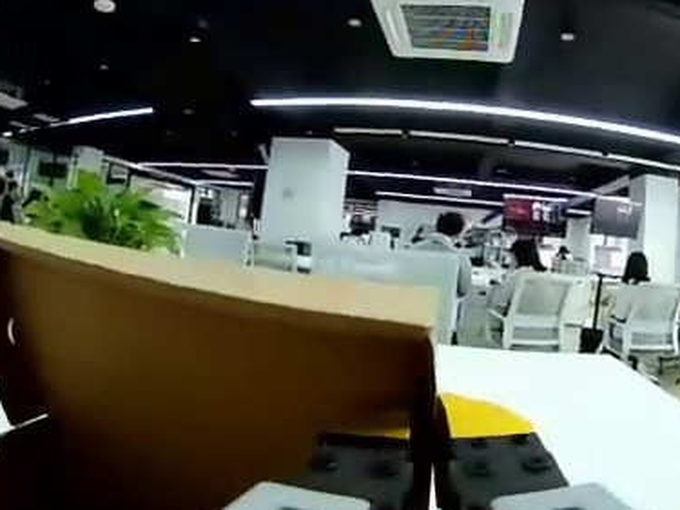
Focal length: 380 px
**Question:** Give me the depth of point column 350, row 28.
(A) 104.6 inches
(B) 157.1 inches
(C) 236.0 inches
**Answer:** A

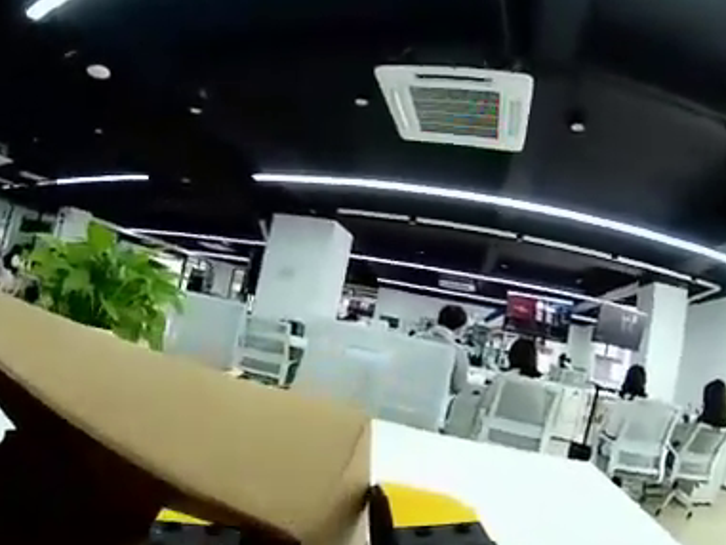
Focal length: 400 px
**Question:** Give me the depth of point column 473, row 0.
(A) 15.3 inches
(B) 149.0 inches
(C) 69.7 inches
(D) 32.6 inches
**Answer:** C

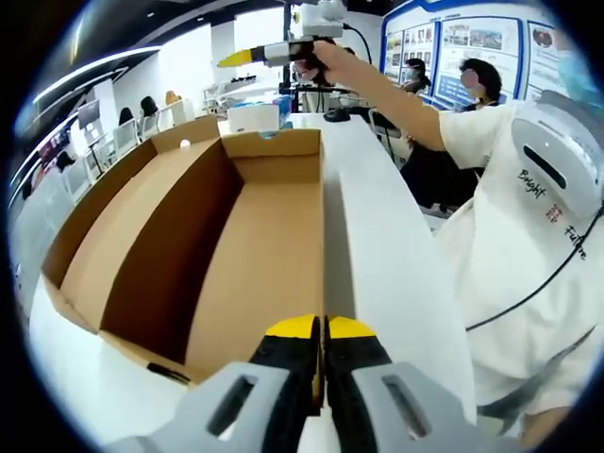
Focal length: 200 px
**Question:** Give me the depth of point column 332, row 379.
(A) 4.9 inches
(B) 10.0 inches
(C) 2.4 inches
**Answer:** C

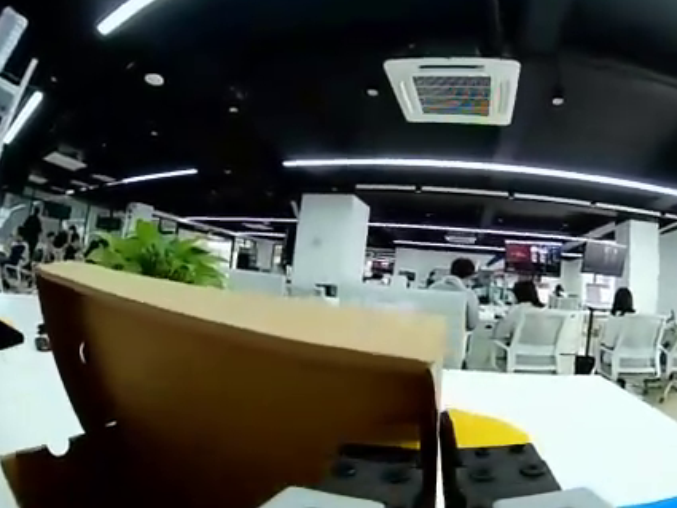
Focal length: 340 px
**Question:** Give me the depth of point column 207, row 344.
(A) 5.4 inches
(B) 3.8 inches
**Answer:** A

